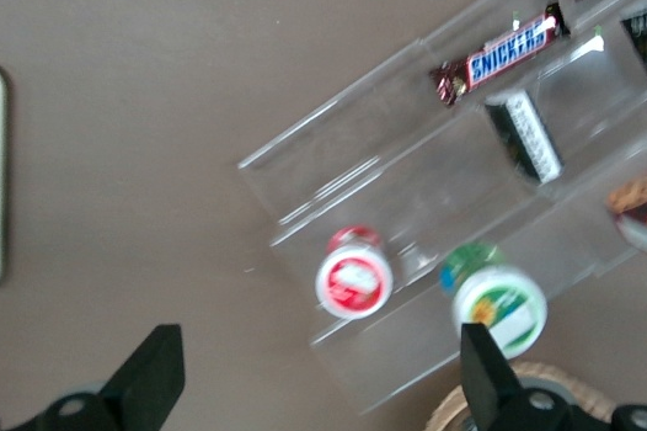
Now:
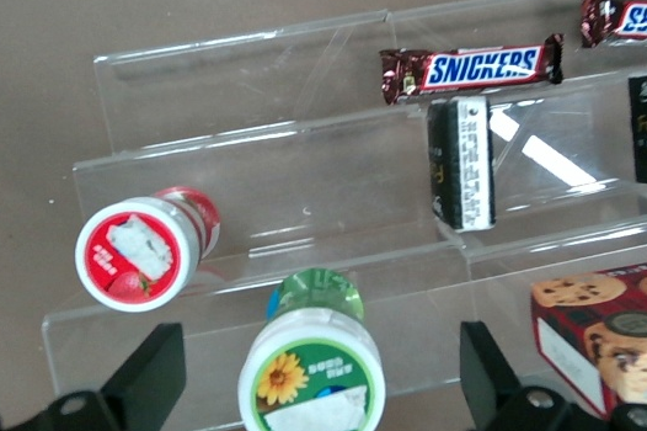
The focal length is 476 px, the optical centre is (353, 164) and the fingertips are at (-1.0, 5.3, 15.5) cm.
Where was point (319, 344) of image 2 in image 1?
[494, 289]
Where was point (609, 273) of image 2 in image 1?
out of view
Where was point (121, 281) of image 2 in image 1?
[354, 300]
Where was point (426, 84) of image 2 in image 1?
[471, 83]
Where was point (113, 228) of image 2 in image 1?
[337, 273]
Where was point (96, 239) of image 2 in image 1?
[330, 284]
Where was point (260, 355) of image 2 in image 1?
[464, 309]
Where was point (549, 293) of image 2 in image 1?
[617, 204]
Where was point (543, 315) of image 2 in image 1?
[618, 219]
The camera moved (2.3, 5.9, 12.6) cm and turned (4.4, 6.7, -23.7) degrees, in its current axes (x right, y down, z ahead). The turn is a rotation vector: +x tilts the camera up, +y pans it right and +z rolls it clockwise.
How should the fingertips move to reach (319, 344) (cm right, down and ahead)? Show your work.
In image 1: (494, 289)
Lens distortion: small
With the camera's turn undone = (494, 289) rotated by (-4.4, -6.7, 23.7) degrees = (370, 361)
Parallax in x = 370 − 319 = 51 px
Pixels from centre = 370 − 353 = 17 px
Depth = (focal length × move right − pixels from centre × move ahead) ÷ parallax = (476 × 2.3 − 17 × 12.6) ÷ 51 = (1094.8 − 214.2) ÷ 51 = 880.6 ÷ 51 = 17.3 cm
Right of the camera = (x − centre x) × depth ÷ focal length = (319 − 353) × 17.3 ÷ 476 = -1.2 cm
Down from the camera = (y − centre y) × depth ÷ focal length = (344 − 164) × 17.3 ÷ 476 = 6.5 cm
From the fingertips = (right, down, depth) − fingertips = (-1.2, 6.5, 17.3) − (-1.0, 5.3, 15.5) = (-0.2, 1.2, 1.8) cm
Between the fingers? no
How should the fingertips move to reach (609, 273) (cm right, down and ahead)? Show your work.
In image 1: out of view, so can't triangulate
Estimated depth ≈ 25.7 cm
Right of the camera ≈ 14.0 cm
Down from the camera ≈ 6.0 cm
From the fingertips = (right, down, depth) − fingertips = (14.0, 6.0, 25.7) − (-1.0, 5.3, 15.5) = (15.0, 0.7, 10.2) cm
Between the fingers? no
